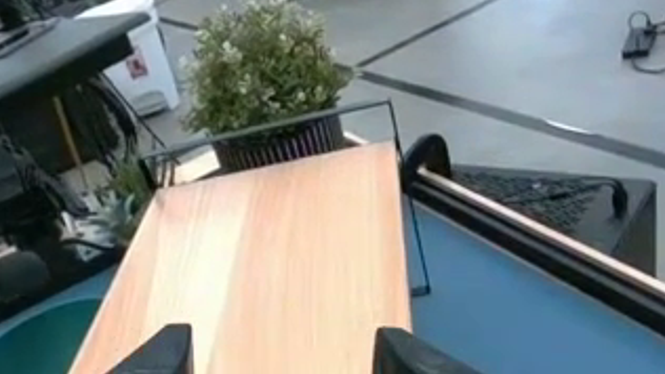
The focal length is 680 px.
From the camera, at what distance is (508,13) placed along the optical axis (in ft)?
12.80

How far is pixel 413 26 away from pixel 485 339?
3688 millimetres

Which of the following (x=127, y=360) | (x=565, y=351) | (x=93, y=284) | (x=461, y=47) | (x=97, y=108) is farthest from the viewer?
(x=461, y=47)

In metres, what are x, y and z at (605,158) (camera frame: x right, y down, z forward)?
(0.874, -0.085, 2.431)

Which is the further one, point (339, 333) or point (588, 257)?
point (588, 257)

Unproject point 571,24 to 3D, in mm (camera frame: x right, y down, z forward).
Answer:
(1101, -761, 3533)

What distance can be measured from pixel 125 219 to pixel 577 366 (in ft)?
1.64

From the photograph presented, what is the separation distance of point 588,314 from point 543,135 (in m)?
2.19

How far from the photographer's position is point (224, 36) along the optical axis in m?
0.66

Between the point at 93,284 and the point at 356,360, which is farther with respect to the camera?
the point at 93,284

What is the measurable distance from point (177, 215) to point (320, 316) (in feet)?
0.64

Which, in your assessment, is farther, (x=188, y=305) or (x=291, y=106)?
(x=291, y=106)

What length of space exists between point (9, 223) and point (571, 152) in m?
2.14

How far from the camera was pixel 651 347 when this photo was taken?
0.52m

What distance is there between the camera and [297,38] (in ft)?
2.19

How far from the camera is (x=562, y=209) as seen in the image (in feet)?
3.59

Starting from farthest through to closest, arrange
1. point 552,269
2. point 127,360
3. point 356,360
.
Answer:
point 552,269
point 356,360
point 127,360

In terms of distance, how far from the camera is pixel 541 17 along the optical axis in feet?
12.18

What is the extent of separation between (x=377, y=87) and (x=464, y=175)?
2.32 m

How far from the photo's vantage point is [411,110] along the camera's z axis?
311.8cm

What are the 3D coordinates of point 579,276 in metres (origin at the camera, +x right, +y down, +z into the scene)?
(0.194, 0.073, 0.584)

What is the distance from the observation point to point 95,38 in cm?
128.8

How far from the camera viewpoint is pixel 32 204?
2.328 feet
